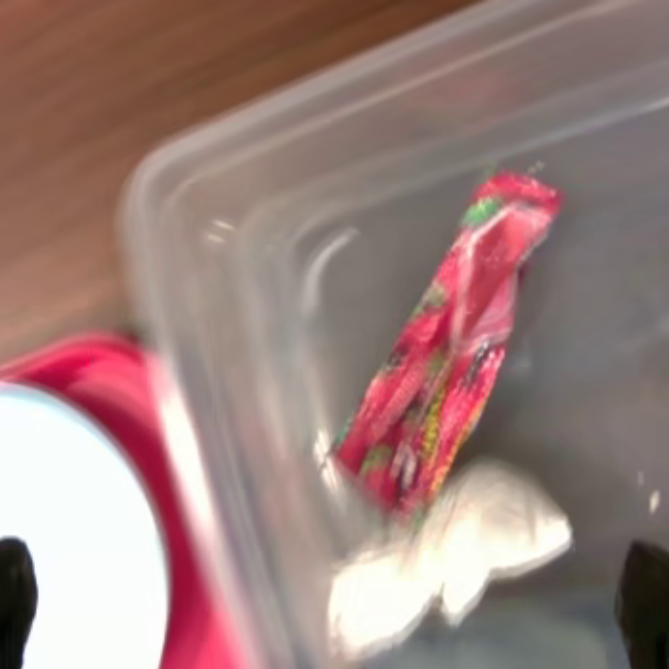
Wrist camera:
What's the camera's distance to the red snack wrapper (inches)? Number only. 9.3
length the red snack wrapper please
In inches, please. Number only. 5.3
